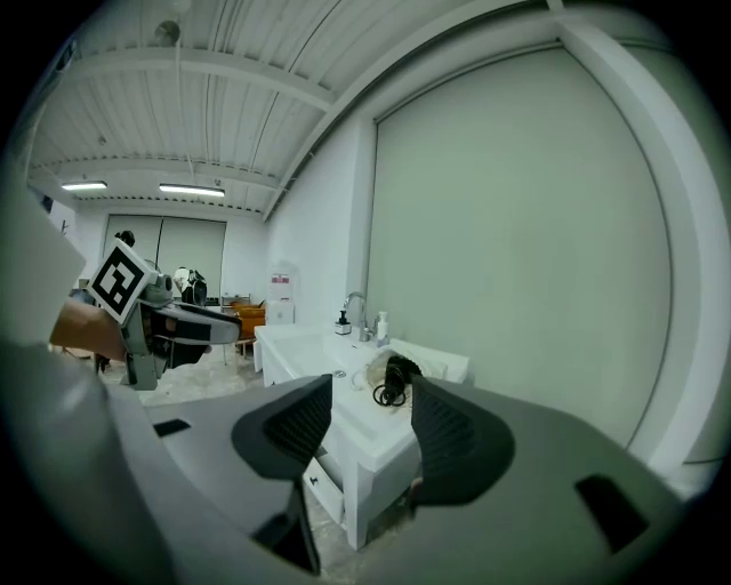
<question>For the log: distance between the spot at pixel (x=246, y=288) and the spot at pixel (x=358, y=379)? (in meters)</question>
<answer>Around 4.93 m.</answer>
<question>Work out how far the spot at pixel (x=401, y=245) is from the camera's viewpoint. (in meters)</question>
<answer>Looks like 1.02 m.</answer>
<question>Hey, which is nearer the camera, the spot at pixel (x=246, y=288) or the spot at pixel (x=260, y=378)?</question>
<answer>The spot at pixel (x=260, y=378) is closer to the camera.</answer>
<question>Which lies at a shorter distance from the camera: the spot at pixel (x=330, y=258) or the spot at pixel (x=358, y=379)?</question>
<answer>the spot at pixel (x=358, y=379)</answer>
